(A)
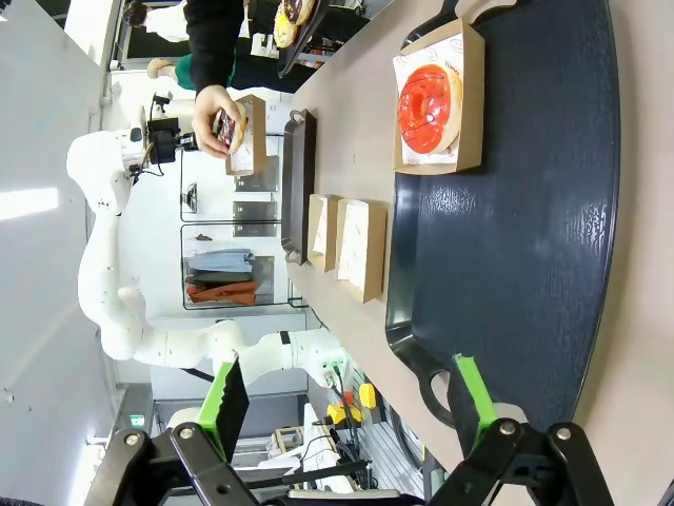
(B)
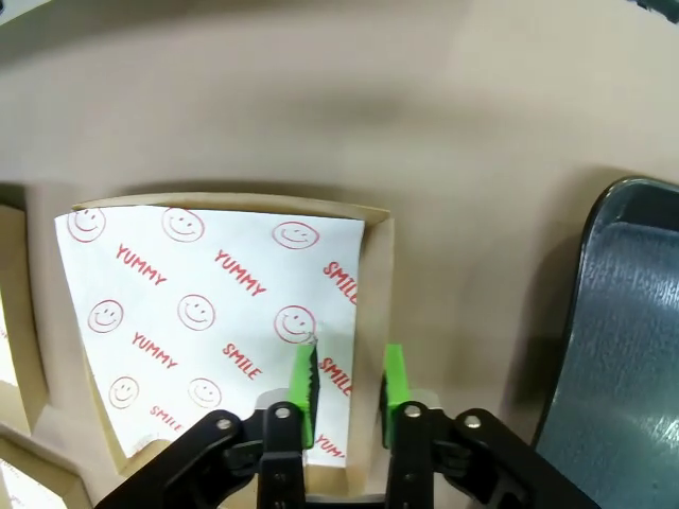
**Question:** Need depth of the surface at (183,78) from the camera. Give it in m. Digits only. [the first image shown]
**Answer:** 2.77

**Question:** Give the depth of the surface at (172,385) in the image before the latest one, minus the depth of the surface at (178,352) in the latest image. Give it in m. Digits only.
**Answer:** 4.26

